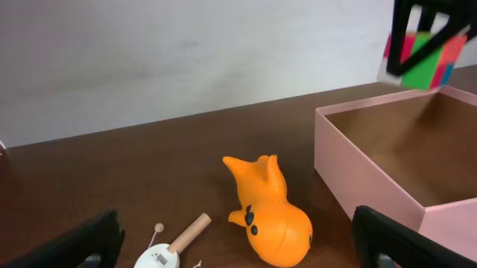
> from the fingertips, is the orange toy @ (276,222) under 9 centimeters away
Write 1 for yes and 0 for no.
0
> gripper has to go right for the multicoloured cube @ (429,74)? Write 1 for yes and 0 for no.
1
> Approach-axis distance from fingertips to the multicoloured cube @ (429,74), please. (in centimetres)
15.4 centimeters
